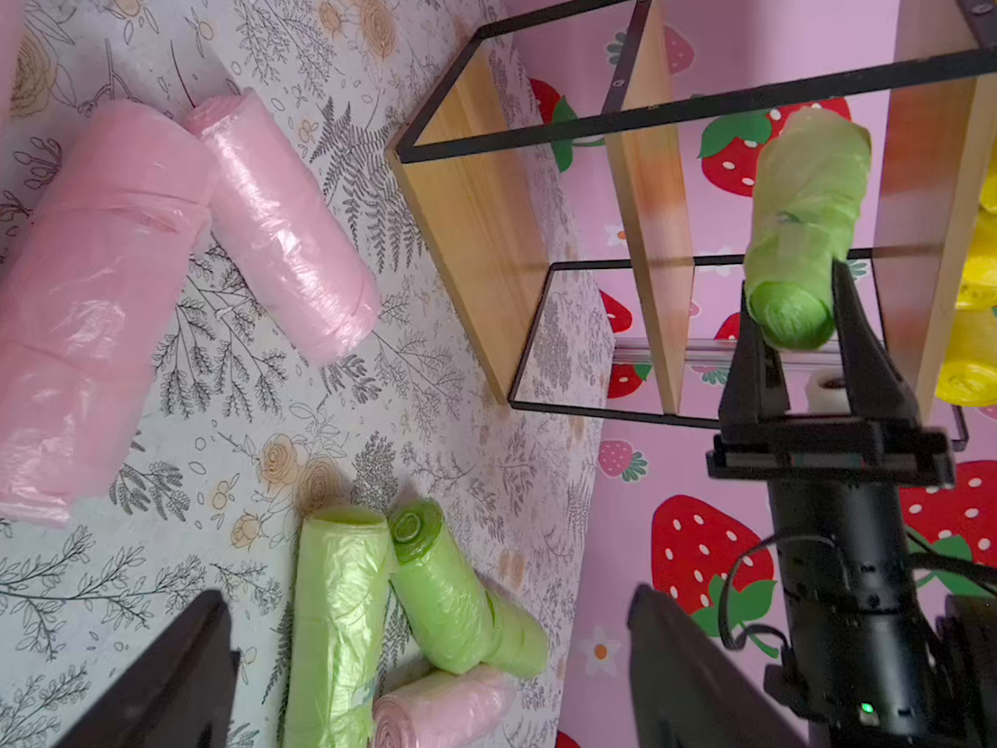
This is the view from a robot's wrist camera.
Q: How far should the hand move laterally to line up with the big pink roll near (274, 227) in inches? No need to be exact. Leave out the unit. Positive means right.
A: -3
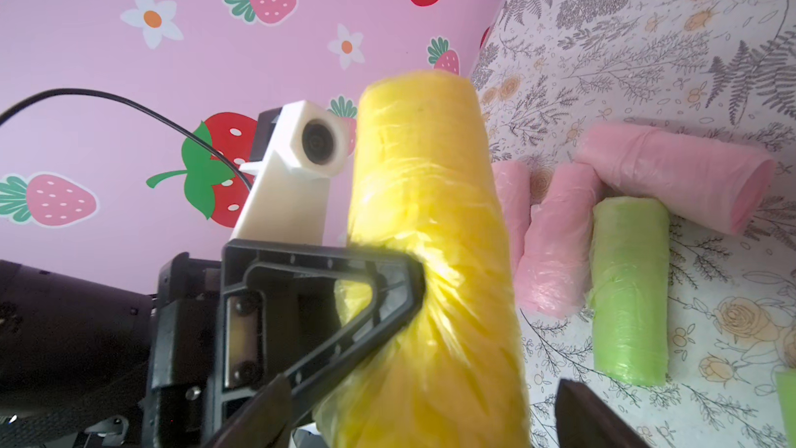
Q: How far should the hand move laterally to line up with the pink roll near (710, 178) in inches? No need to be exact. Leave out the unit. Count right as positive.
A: 8
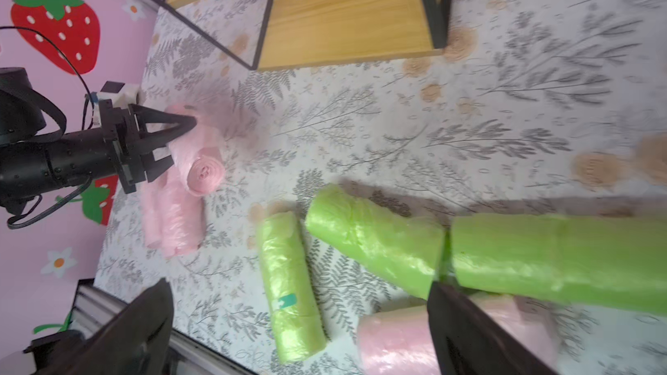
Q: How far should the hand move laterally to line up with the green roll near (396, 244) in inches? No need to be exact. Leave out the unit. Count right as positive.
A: 3
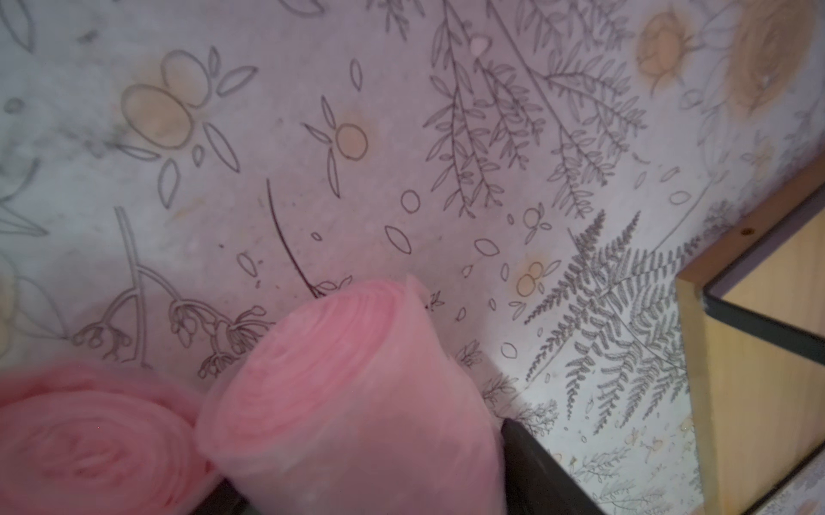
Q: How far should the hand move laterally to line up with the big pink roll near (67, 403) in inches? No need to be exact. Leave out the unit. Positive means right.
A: -3
